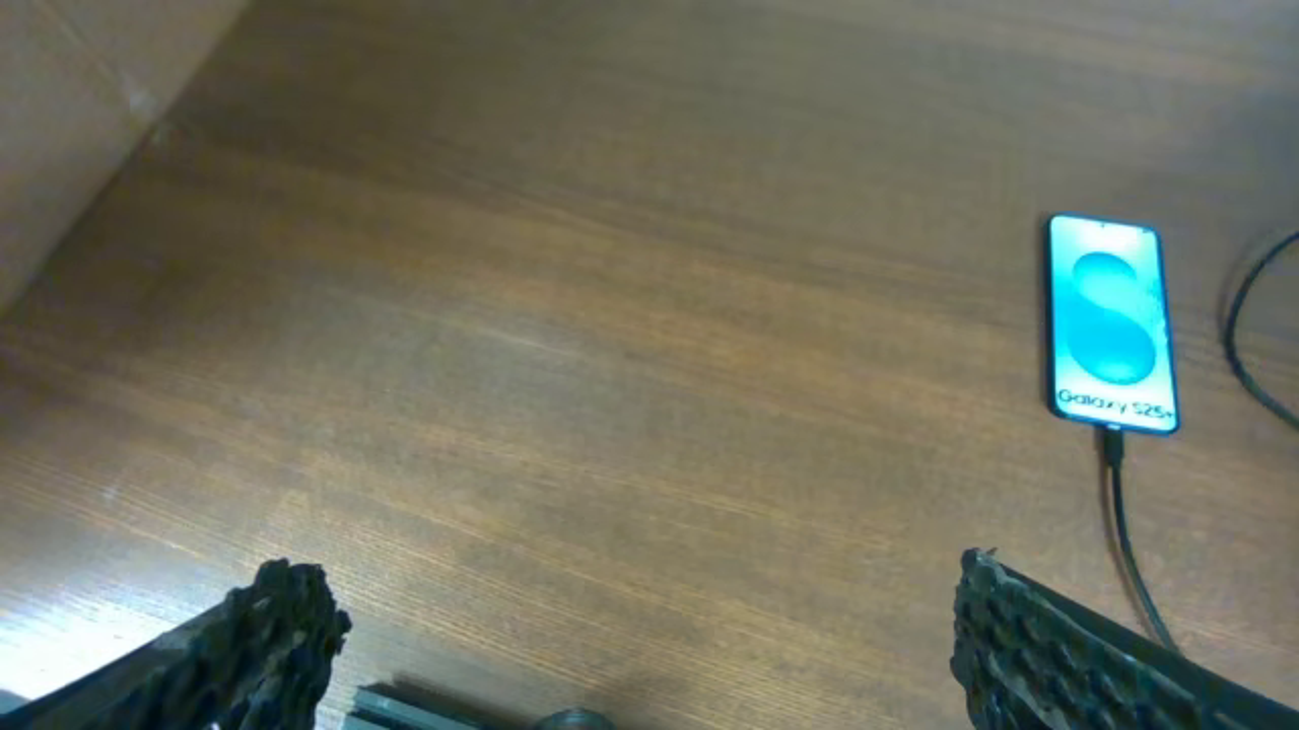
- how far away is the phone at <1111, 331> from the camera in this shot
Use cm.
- 43.4 cm, roughly.
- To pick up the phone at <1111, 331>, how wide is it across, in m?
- 0.079 m, roughly.
